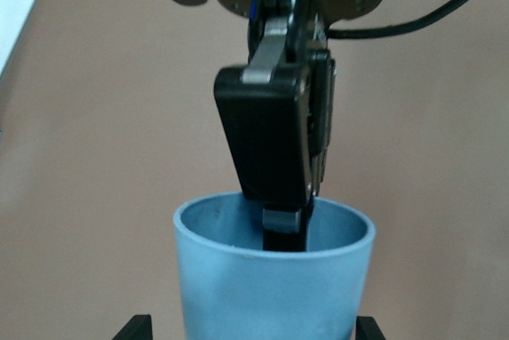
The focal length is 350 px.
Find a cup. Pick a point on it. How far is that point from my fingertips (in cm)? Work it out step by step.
Where the fingertips would meet: at (253, 337), depth ≈ 16.4 cm
Cup: at (269, 316), depth ≈ 12.5 cm
Forward = object depth − fingertip depth = 12.5 − 16.4 = -3.9 cm
Right of the fingertips ≈ 0.8 cm
Down from the fingertips ≈ -2.3 cm
Straight-line distance = √(forward² + right² + down²) = √((-3.9)² + 0.8² + (-2.3)²) = 4.6 cm
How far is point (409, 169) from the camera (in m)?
0.596
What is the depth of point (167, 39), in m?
0.600
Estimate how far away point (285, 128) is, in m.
0.139
